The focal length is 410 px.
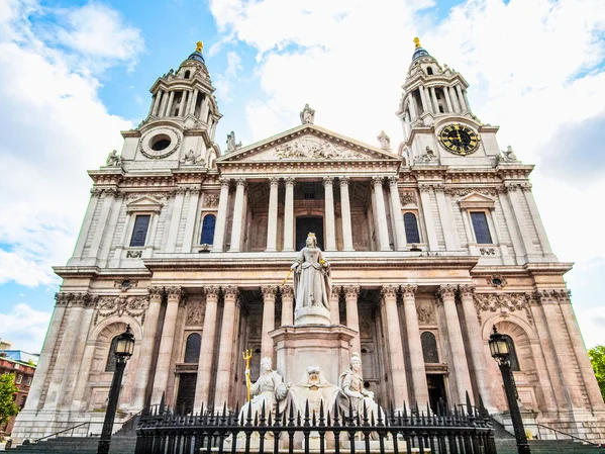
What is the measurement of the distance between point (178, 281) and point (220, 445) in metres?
19.4

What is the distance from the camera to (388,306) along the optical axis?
75.0 ft

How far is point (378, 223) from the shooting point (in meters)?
26.8

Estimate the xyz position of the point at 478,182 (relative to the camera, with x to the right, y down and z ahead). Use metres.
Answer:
(13.29, -3.36, 30.74)

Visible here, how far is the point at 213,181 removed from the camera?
30350 mm

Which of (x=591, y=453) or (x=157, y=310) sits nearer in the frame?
(x=591, y=453)

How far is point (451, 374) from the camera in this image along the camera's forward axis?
22.0 m

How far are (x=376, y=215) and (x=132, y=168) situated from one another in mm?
19774

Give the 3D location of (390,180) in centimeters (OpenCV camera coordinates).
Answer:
(619, -327, 2863)

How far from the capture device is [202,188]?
30240 millimetres

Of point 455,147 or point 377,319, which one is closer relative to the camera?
point 377,319

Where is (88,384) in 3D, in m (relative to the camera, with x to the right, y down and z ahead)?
(-12.70, 9.34, 24.08)

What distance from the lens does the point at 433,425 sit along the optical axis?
597cm

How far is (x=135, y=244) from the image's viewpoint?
28.9 meters

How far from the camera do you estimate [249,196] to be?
30.5m

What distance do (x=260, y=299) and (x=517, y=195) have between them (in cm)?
2012

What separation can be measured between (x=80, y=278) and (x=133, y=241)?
4237 millimetres

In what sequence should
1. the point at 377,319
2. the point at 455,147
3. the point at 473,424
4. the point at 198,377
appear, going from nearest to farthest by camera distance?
the point at 473,424
the point at 198,377
the point at 377,319
the point at 455,147

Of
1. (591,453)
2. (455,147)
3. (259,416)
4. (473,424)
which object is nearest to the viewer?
(473,424)

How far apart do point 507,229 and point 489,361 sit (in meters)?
9.90

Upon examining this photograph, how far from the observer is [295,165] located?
28780 mm

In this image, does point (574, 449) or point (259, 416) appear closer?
point (259, 416)

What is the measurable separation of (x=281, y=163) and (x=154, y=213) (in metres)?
10.1
